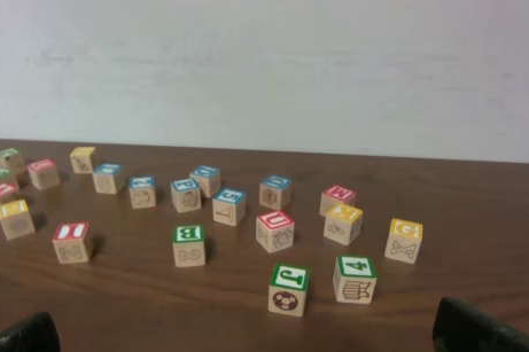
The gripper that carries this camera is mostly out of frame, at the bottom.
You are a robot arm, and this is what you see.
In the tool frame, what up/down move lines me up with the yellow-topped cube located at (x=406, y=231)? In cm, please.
10.6 centimeters down.
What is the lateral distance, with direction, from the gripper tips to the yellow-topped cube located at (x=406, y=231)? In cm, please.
16.8 centimeters right.
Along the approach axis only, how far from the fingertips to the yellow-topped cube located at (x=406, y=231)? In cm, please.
Roughly 25.5 centimeters.
